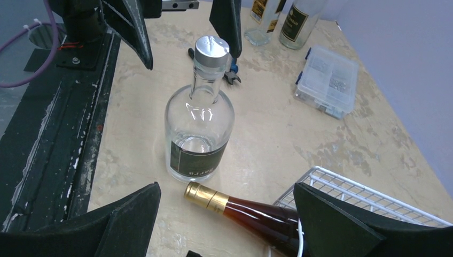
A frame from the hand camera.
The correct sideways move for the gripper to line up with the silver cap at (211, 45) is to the left.
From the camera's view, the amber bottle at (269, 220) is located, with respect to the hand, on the right.
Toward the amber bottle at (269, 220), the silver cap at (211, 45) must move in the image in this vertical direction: down.
